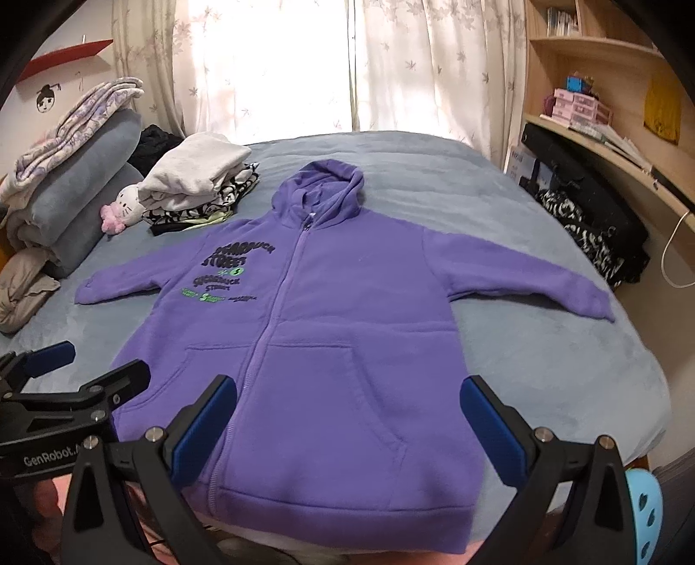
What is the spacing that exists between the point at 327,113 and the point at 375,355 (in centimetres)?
135.5

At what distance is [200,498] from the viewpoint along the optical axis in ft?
0.54

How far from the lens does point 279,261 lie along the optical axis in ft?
1.48

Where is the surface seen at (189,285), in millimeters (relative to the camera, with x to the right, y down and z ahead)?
(-276, -22, 402)

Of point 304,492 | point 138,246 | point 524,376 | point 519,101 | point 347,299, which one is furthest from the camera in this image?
point 519,101

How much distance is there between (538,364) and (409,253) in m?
0.28

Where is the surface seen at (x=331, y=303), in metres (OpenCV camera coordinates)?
(-0.024, 0.006, 0.373)

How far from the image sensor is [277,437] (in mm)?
223

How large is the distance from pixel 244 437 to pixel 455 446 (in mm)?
202

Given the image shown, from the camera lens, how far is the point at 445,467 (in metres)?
0.19

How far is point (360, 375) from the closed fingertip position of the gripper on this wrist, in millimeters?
159

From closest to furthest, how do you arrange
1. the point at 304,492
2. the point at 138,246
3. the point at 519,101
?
the point at 304,492, the point at 138,246, the point at 519,101

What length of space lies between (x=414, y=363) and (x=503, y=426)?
22.1cm

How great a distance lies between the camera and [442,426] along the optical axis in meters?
0.22

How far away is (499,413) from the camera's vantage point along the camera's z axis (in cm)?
7.6

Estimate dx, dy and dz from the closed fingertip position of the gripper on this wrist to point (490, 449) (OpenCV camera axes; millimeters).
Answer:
(51, 19, -54)

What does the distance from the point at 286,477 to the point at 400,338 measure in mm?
206

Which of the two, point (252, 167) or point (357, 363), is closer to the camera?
point (357, 363)

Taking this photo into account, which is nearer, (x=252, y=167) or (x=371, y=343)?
(x=371, y=343)

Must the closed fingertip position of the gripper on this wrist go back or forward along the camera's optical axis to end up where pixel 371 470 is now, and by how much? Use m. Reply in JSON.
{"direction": "forward", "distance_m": 0.069}

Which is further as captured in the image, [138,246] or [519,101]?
[519,101]

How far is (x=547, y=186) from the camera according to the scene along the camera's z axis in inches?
34.45

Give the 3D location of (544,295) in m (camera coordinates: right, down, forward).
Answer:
(0.339, -0.005, 0.368)

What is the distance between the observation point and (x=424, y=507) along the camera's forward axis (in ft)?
0.54

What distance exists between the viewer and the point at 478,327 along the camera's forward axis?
0.33 metres

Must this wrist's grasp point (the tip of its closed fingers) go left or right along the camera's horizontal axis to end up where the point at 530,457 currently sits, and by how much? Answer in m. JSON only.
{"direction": "right", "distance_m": 0.052}

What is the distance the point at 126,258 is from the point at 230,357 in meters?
0.53
